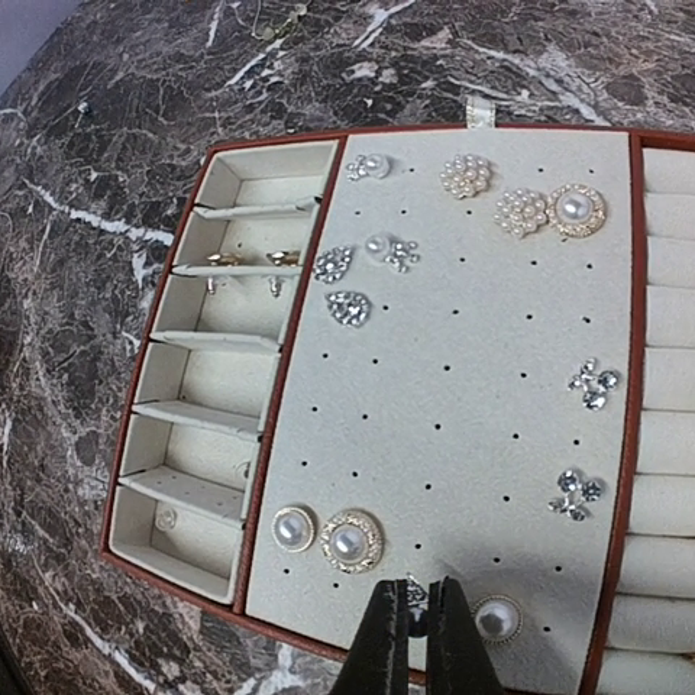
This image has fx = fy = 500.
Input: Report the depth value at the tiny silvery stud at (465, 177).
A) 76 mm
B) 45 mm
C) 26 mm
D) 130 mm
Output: D) 130 mm
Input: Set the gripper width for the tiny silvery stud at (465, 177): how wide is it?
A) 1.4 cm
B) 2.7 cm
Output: A) 1.4 cm
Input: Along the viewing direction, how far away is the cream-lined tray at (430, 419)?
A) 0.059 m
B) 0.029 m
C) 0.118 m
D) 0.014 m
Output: C) 0.118 m
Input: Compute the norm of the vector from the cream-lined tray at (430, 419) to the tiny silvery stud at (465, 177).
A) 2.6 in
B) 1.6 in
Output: A) 2.6 in
